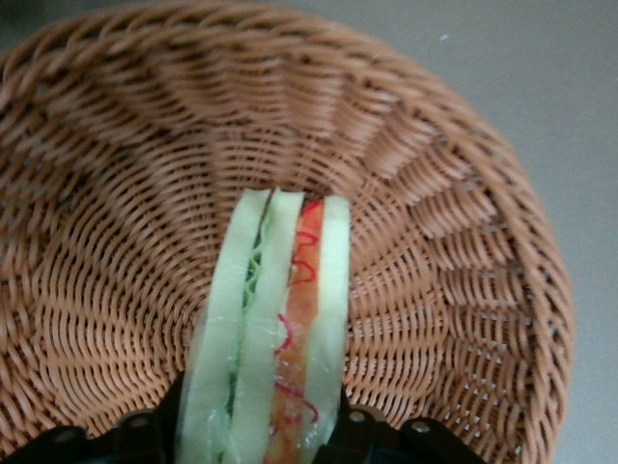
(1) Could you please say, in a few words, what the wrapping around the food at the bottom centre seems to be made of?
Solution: Clear plastic film
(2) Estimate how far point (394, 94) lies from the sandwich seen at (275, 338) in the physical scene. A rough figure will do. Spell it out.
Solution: four inches
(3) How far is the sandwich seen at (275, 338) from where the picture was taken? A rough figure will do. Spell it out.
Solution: five inches
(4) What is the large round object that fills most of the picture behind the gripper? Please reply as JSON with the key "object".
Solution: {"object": "basket"}
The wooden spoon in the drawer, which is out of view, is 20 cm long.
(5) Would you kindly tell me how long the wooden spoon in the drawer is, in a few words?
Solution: 20 cm long
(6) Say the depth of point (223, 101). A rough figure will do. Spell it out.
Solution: six inches
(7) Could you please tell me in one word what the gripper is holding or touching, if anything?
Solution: Sandwich
